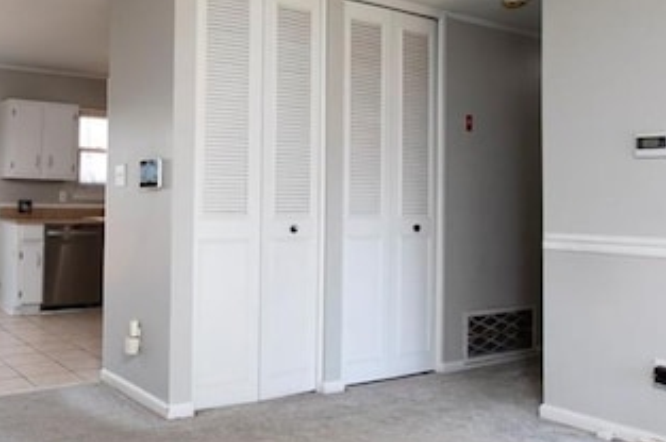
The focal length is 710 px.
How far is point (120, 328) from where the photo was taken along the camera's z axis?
13.0 feet

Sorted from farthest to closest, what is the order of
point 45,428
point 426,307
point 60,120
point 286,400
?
1. point 60,120
2. point 426,307
3. point 286,400
4. point 45,428

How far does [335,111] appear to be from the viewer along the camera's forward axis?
4.20 meters

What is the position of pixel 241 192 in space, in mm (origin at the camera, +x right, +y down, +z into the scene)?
(-498, -155, 3800)

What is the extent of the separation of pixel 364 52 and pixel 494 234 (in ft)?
5.27

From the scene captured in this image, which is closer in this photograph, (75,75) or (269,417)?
(269,417)

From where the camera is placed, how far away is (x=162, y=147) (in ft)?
11.9

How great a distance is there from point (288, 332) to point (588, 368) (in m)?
1.52

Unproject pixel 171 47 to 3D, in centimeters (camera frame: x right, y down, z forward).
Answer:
(-83, -89, 355)

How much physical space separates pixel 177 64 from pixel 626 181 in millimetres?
2228

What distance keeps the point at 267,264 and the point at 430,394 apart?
4.05 feet

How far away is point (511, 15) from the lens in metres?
4.90

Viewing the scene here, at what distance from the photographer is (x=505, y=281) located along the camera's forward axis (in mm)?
5202

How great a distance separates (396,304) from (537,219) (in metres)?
1.42

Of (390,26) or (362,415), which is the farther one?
(390,26)

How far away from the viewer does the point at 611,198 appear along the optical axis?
143 inches

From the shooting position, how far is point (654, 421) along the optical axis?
349 cm

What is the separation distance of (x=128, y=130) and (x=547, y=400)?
265 centimetres

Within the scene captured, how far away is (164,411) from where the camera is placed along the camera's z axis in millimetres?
3540

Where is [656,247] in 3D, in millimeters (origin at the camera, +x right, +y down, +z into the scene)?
(1438, 118, 3479)

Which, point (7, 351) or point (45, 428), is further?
point (7, 351)

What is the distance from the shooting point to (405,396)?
13.7 ft

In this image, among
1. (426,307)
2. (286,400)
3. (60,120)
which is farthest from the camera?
(60,120)
